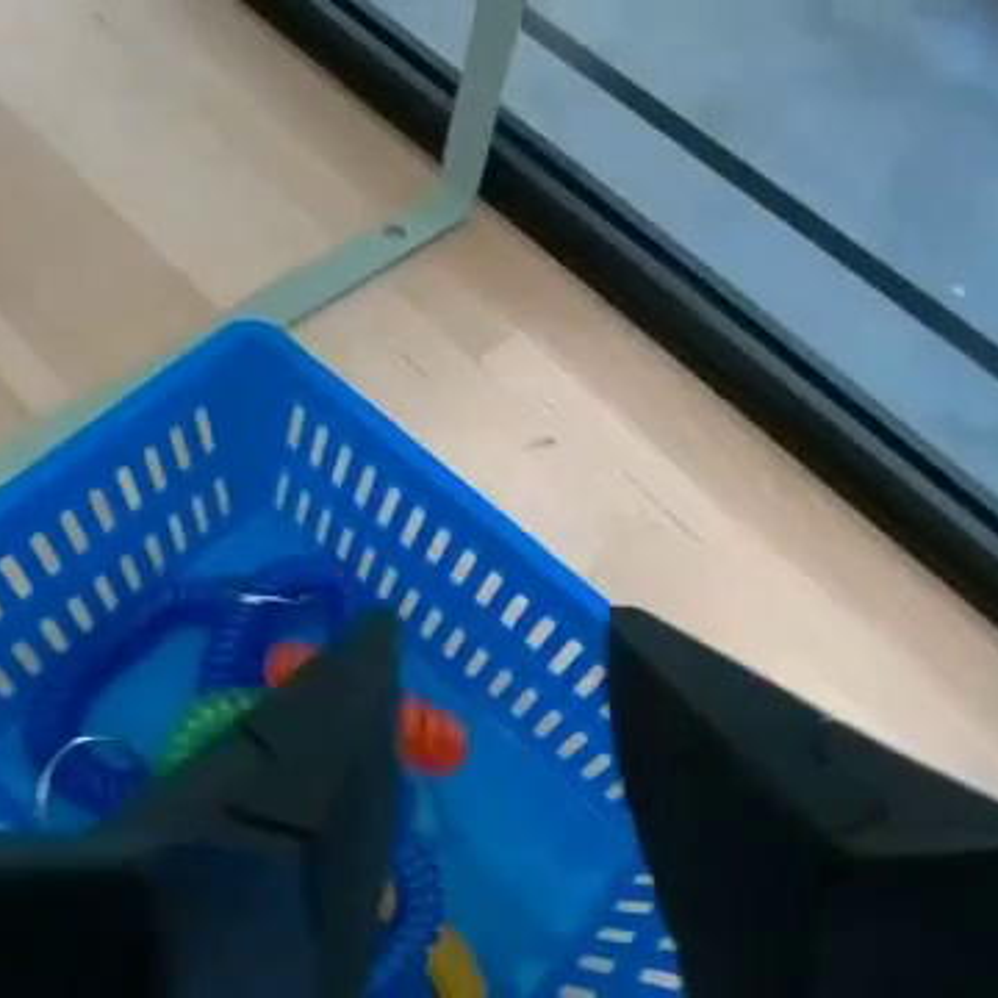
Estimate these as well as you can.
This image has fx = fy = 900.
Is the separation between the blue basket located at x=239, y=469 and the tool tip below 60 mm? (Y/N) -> N.
